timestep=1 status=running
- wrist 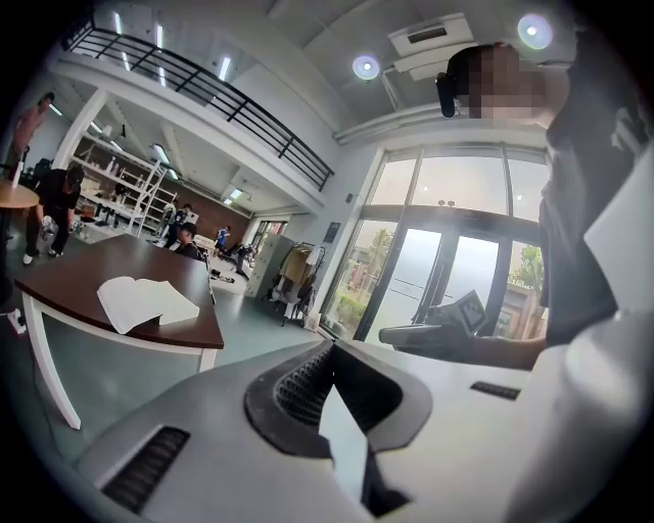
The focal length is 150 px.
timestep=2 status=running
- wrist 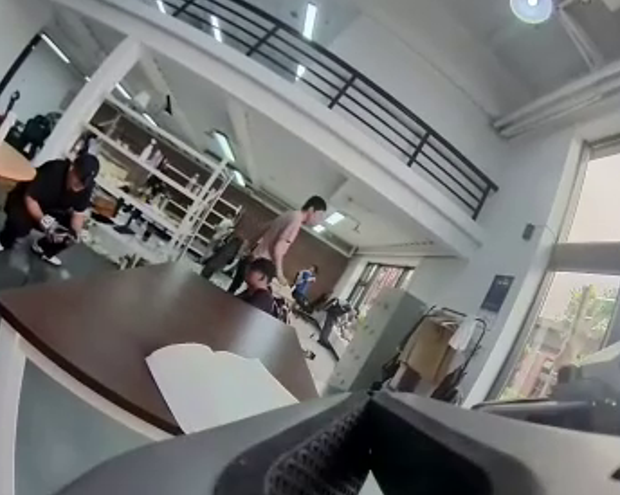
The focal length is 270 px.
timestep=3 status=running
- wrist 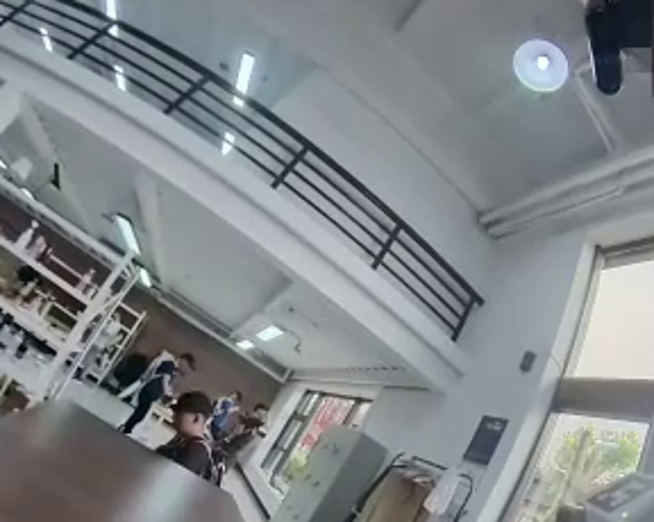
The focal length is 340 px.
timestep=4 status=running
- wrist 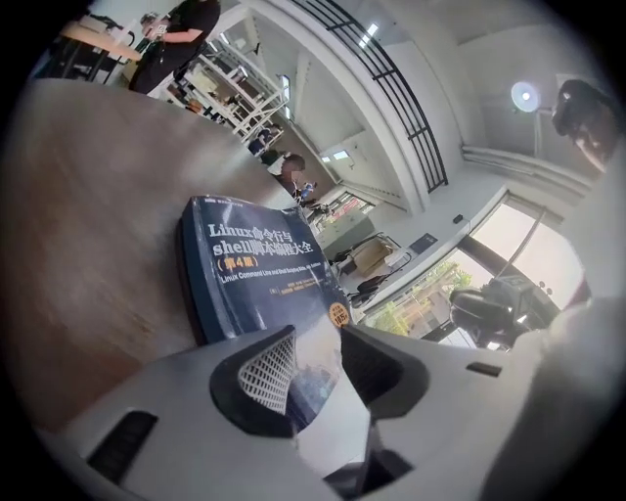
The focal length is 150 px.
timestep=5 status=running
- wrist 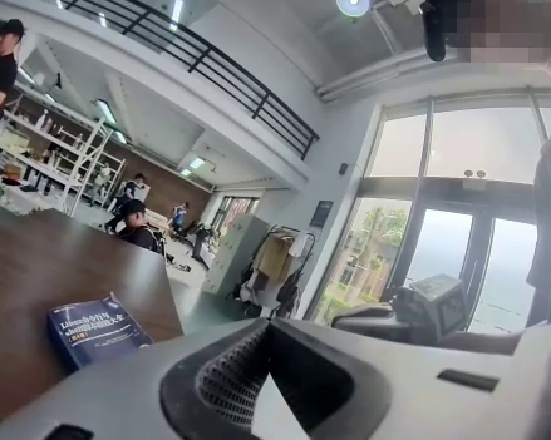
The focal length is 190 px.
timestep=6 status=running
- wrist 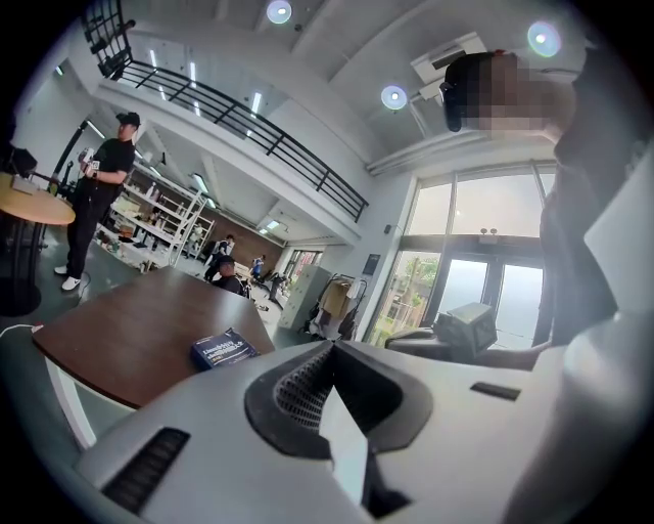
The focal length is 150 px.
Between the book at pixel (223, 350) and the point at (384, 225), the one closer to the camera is the book at pixel (223, 350).
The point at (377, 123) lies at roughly 3.28 metres from the camera.
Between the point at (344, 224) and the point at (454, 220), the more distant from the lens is the point at (344, 224).
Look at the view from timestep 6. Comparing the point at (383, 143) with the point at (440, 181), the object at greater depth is the point at (383, 143).
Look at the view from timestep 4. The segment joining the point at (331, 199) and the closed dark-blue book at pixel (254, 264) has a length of 5.53 metres.
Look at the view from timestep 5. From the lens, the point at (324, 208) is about 2.96 metres away.
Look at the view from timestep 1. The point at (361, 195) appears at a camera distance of 3.07 metres.
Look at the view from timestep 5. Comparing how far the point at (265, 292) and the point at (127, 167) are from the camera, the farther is the point at (127, 167).
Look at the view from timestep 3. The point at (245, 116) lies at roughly 3.58 metres from the camera.
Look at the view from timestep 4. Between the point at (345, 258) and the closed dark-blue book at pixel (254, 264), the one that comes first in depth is the closed dark-blue book at pixel (254, 264).
